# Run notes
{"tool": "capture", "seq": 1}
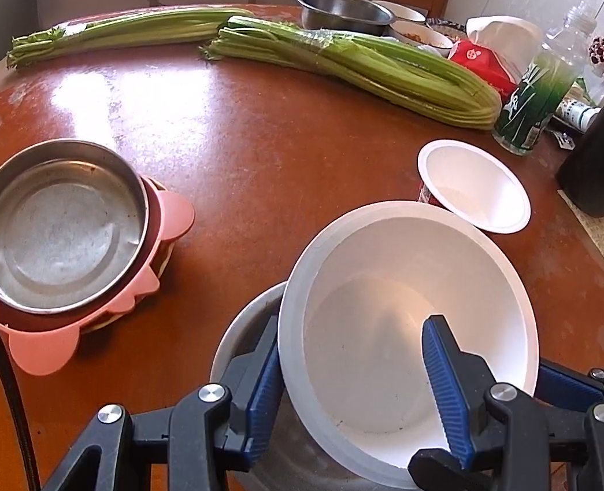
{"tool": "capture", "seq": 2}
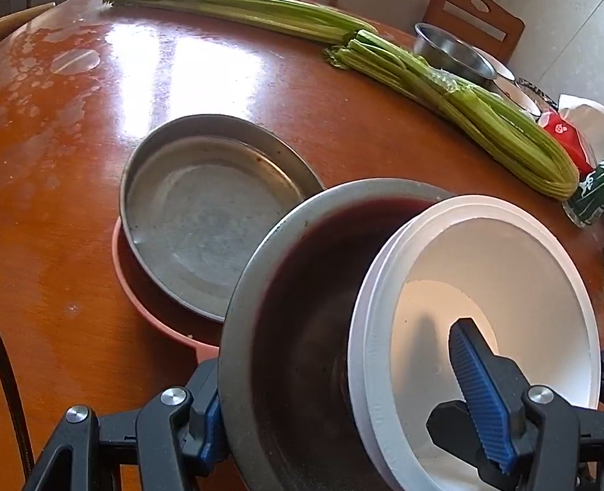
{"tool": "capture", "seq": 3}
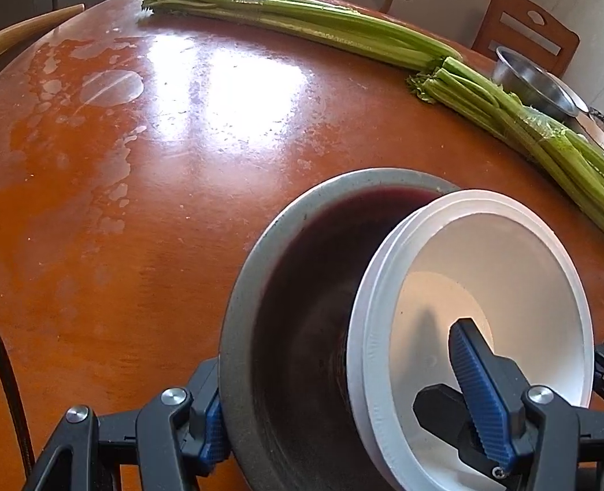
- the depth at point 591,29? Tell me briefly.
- Looks like 771 millimetres.
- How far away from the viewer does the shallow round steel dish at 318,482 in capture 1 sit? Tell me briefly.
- The depth is 165 millimetres.
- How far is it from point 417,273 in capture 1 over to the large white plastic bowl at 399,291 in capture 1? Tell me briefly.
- ~12 millimetres
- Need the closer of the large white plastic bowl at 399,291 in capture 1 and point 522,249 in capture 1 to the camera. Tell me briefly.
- It's the large white plastic bowl at 399,291 in capture 1.
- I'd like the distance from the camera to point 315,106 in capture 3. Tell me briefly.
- That's 310 millimetres.
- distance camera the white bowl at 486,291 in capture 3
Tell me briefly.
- 136 millimetres or so.
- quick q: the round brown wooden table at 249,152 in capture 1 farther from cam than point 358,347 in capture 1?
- yes
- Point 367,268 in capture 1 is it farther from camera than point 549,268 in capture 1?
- no
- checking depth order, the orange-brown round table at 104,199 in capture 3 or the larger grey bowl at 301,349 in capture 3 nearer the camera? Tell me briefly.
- That would be the larger grey bowl.
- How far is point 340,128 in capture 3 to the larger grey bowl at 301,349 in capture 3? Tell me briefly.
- Approximately 234 millimetres.
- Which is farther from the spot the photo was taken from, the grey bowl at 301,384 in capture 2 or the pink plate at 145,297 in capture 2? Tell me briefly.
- The more distant is the pink plate.
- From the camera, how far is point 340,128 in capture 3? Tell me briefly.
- 302 millimetres or so.
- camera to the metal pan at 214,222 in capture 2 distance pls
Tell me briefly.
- Its depth is about 210 millimetres.
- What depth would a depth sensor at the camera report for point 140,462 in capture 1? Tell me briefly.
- The camera is 72 millimetres from point 140,462 in capture 1.
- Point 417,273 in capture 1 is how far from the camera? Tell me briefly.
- Roughly 154 millimetres from the viewpoint.
